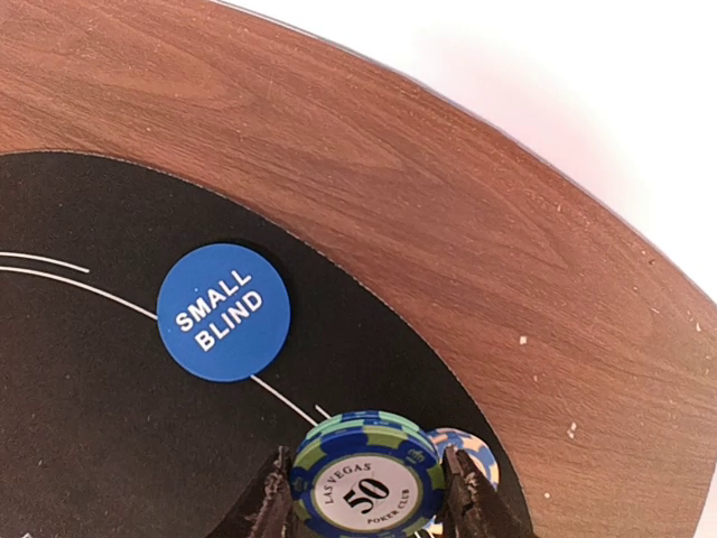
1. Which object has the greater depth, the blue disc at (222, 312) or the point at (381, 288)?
the point at (381, 288)
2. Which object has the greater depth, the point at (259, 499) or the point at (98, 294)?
the point at (98, 294)
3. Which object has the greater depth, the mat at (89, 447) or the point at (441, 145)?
the point at (441, 145)
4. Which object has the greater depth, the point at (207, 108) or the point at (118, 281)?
the point at (207, 108)
